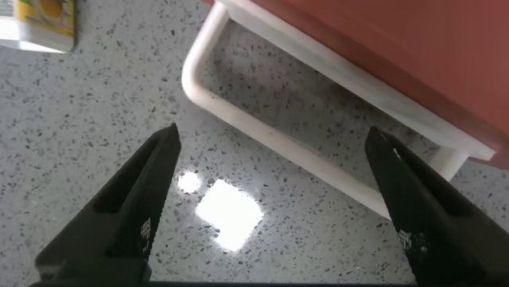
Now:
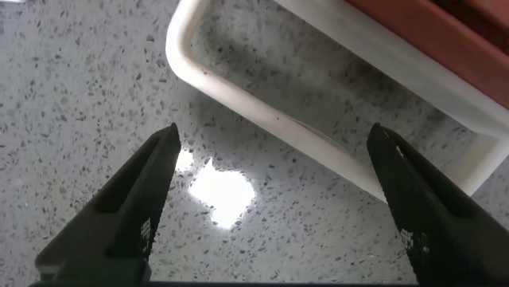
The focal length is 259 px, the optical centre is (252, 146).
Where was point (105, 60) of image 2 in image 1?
[126, 96]
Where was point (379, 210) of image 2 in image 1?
[362, 225]
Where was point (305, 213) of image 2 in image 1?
[296, 227]
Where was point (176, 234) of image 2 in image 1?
[182, 246]
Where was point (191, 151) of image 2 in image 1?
[196, 171]
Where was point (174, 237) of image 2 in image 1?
[180, 249]
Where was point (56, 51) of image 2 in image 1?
[87, 90]
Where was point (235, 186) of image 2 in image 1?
[236, 202]
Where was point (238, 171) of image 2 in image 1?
[237, 189]
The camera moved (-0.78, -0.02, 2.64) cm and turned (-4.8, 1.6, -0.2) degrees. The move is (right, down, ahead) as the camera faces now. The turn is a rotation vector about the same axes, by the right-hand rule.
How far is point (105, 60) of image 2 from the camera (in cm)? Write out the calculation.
Same point in image 1: (126, 96)
Lens distortion: small
With the camera's turn undone = (126, 96) rotated by (4.8, -1.6, 0.2) degrees = (114, 72)
Disparity in y = 72 - 60 = 12 px
Pixels from centre = 72 - 146 = -74 px
Depth = (focal length * move down - pixels from centre * move ahead) / disparity = (259 * (-0.02) - (-74) * 2.64) / 12 = (-5.18 - (-195.36)) / 12 = 190.18 / 12 = 15.8 cm
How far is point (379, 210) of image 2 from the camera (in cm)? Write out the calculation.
Same point in image 1: (362, 225)
Lens distortion: small
With the camera's turn undone = (362, 225) rotated by (4.8, -1.6, 0.2) degrees = (351, 201)
Disparity in x = 351 - 379 = -28 px
Pixels from centre = 351 - 252 = 99 px
Depth = (focal length * move right - pixels from centre * move ahead) / disparity = (259 * (-0.78) - 99 * 2.64) / (-28) = (-202.02 - 261.36) / (-28) = -463.38 / (-28) = 16.5 cm
